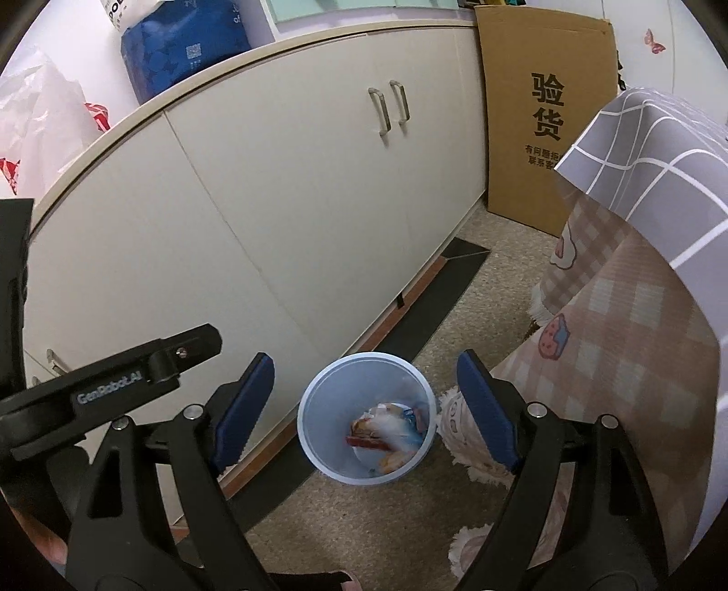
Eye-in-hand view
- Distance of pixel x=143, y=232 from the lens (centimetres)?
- Close to 27.1 cm.
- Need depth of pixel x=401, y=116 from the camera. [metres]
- 0.530 m.
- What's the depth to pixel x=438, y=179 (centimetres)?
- Estimated at 74.4 cm.
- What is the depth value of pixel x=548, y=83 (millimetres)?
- 543 mm or so.
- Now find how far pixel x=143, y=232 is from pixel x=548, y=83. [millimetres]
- ~1018 mm
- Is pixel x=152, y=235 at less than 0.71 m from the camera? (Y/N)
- Y
